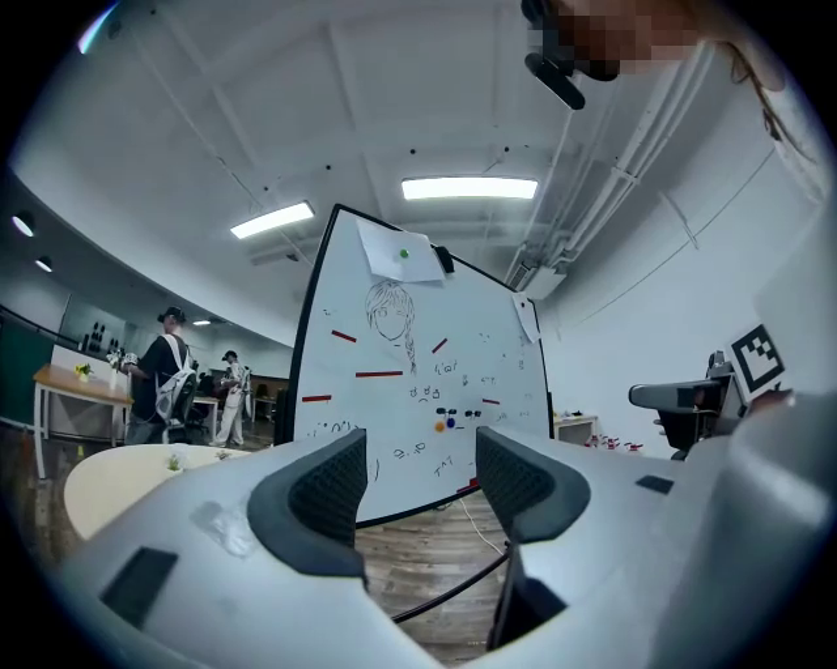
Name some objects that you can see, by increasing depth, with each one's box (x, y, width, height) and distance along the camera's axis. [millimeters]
whiteboard: [285, 205, 267, 319]; 564 mm
white paper sheet: [357, 220, 88, 62]; 634 mm
white paper sheet: [511, 293, 29, 51]; 1051 mm
fluorescent ceiling light: [401, 176, 137, 24]; 1500 mm
fluorescent ceiling light: [231, 203, 83, 36]; 1699 mm

